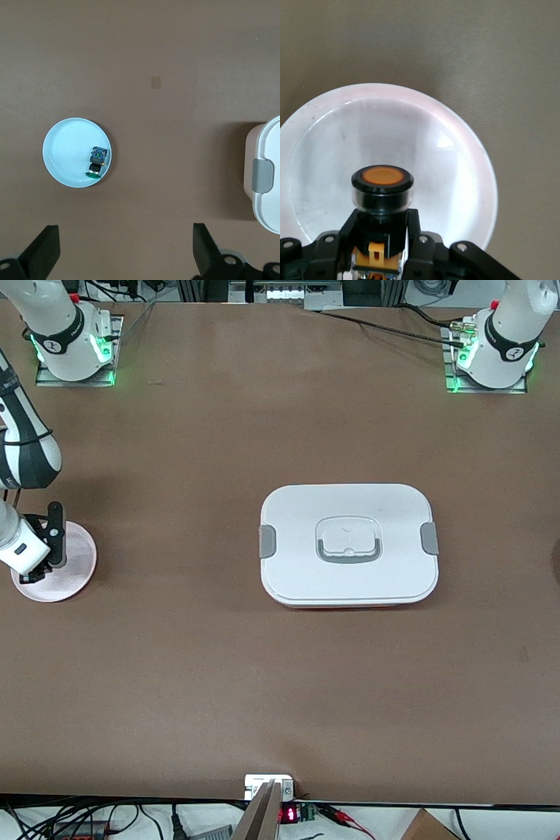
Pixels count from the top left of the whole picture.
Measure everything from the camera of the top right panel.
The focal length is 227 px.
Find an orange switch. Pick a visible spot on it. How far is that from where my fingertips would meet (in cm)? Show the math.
Where the fingertips would meet: at (386, 223), depth ~ 16.4 cm
Orange switch: at (382, 181), depth ~ 13.1 cm
Ahead = object depth - fingertip depth = 13.1 - 16.4 = -3.3 cm
Right of the fingertips ~ 0.0 cm
Down from the fingertips ~ -3.6 cm
Total distance = sqrt(ahead**2 + right**2 + down**2) = sqrt((-3.3)**2 + 0.0**2 + (-3.6)**2) = 4.9 cm
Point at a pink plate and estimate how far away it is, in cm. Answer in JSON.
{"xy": [330, 151], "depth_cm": 18.5}
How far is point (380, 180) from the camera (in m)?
0.132
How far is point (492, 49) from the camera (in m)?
0.167
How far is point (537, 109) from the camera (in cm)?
17.3
